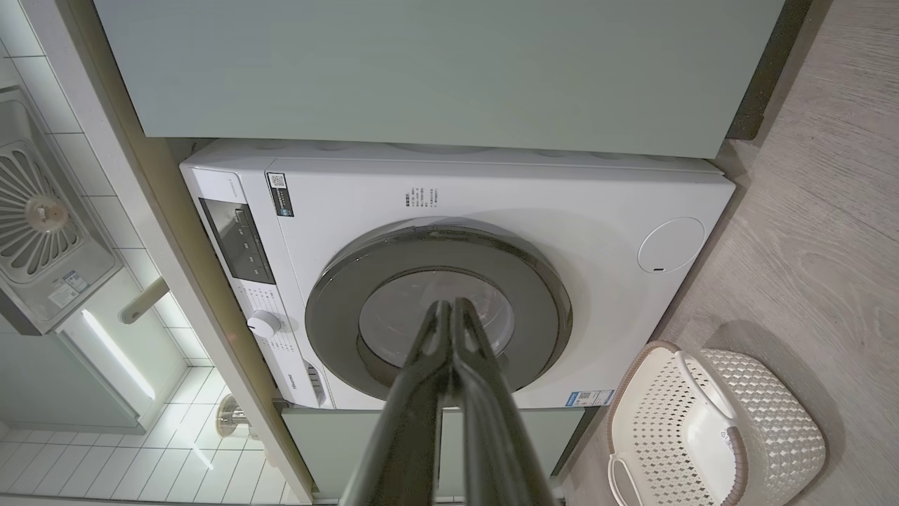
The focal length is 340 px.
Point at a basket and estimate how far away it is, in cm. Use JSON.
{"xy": [716, 441], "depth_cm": 56.4}
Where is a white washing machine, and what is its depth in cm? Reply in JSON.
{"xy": [363, 230], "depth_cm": 52.1}
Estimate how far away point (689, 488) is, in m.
0.555
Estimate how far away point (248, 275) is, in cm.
59.7
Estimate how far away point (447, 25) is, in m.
0.380
